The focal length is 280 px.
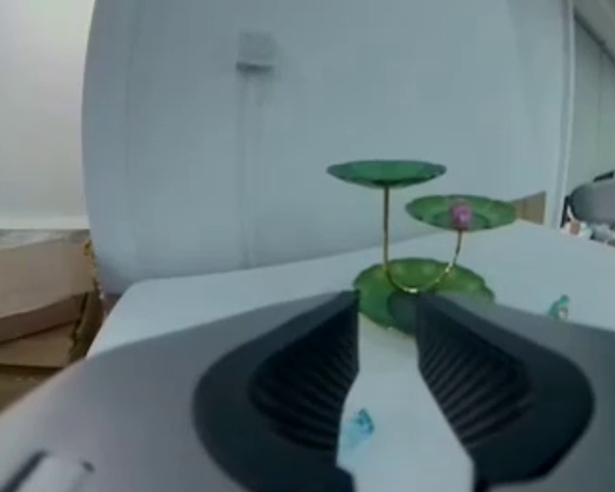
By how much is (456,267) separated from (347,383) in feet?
1.639

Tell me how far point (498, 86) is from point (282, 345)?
1.357 metres

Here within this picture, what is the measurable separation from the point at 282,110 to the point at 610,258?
957 millimetres

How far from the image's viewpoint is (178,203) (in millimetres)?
659

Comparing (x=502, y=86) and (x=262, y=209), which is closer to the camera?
(x=262, y=209)

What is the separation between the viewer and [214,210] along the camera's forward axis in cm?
69.7

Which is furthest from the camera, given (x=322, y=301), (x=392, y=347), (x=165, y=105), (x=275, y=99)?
(x=275, y=99)

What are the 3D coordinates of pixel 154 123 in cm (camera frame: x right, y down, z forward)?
(-34.3, -23.7, 57.2)

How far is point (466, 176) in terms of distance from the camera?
3.273 feet

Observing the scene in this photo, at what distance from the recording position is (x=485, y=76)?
2.822 feet

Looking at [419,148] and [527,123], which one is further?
[527,123]

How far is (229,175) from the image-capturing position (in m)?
0.677

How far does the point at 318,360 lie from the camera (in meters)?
0.102

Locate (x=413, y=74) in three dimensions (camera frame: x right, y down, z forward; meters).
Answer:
(0.320, -0.533, 0.740)

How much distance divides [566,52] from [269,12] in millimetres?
2030

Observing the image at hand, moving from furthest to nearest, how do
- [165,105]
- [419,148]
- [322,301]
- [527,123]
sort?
[527,123] → [419,148] → [165,105] → [322,301]

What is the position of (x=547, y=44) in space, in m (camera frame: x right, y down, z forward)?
(1.373, -1.108, 0.977)

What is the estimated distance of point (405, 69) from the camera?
0.724 m

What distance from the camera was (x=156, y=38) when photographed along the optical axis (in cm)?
49.6

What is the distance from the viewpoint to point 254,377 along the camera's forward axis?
2.87 inches

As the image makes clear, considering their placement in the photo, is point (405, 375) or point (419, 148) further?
point (419, 148)

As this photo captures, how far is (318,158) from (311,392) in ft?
2.294

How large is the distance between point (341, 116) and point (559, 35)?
1779mm
